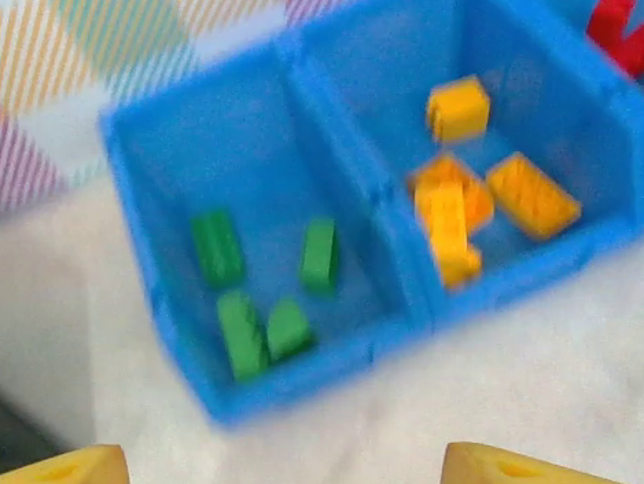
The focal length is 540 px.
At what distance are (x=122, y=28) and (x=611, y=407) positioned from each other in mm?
459

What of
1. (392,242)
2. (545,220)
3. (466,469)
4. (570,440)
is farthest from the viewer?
(545,220)

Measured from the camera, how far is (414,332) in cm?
33.9

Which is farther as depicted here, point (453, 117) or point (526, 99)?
point (453, 117)

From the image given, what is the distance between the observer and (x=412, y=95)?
47.9cm

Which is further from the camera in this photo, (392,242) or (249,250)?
(249,250)

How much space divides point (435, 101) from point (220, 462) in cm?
32.8

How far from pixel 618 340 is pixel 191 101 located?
343 mm

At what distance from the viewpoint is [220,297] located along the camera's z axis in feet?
1.400

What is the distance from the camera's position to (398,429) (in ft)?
1.185

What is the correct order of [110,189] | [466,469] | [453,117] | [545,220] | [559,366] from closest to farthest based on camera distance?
[466,469]
[559,366]
[545,220]
[453,117]
[110,189]

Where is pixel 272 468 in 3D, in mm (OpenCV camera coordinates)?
(-34, 154, 359)

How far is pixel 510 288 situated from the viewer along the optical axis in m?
0.345

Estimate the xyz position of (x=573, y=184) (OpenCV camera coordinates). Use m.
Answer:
(0.176, -0.040, 0.394)

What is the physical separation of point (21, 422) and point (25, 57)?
289mm

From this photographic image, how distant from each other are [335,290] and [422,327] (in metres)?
0.091

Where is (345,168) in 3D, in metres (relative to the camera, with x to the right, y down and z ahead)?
(0.014, -0.046, 0.344)

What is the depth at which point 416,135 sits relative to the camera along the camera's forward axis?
18.75 inches

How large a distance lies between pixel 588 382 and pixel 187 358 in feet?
0.849

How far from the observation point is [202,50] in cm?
48.7

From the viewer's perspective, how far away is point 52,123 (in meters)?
0.483

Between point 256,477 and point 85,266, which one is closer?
point 256,477

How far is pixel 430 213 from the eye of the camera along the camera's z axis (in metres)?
0.373
